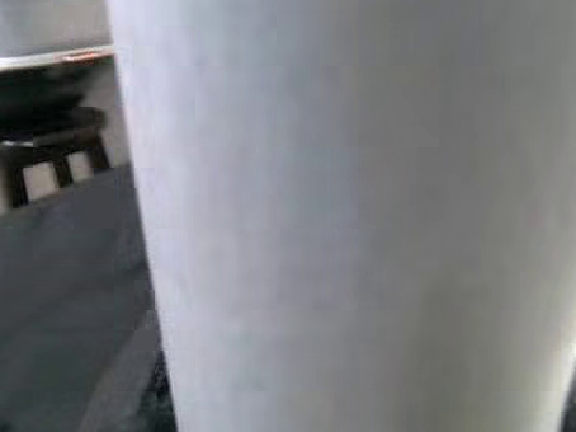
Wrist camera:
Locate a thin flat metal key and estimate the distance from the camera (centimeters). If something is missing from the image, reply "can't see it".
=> can't see it
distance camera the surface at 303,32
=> Maybe 4.1 centimetres.
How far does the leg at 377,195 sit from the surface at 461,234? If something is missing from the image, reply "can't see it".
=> Straight line: 0.9 centimetres.
